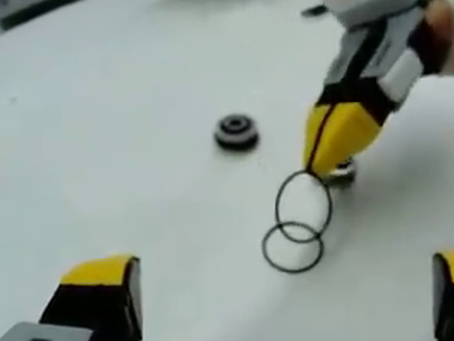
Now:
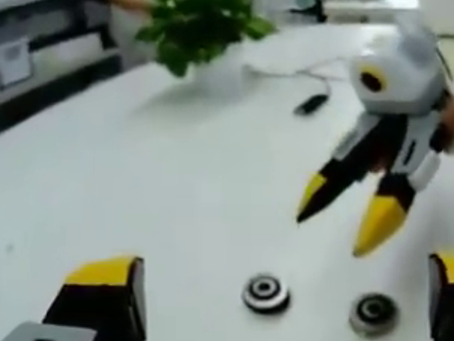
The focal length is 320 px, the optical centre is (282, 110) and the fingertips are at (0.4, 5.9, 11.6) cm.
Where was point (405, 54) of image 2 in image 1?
out of view
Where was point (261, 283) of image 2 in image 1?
[233, 119]
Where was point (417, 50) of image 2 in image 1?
out of view
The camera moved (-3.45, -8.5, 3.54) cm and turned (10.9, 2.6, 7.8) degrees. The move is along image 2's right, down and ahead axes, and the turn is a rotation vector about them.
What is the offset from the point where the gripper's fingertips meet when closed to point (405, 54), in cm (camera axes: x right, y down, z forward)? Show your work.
Same point in image 1: out of view, so can't triangulate
Depth ≈ 24.4 cm
Right of the camera ≈ 10.0 cm
Down from the camera ≈ -4.6 cm
Offset = (right, down, depth) - fingertips = (10.0, -4.6, 24.4) - (0.4, 5.9, 11.6) = (9.6, -10.5, 12.8) cm
If I closed now, would that point be between the fingertips? no
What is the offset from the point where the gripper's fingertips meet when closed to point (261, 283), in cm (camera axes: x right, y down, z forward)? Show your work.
Same point in image 1: (233, 119)
Lens distortion: too large to triangulate
Depth ≈ 26.6 cm
Right of the camera ≈ -2.0 cm
Down from the camera ≈ 16.1 cm
Offset = (right, down, depth) - fingertips = (-2.0, 16.1, 26.6) - (0.4, 5.9, 11.6) = (-2.4, 10.2, 15.0) cm
If I closed now, would that point be between the fingertips? no
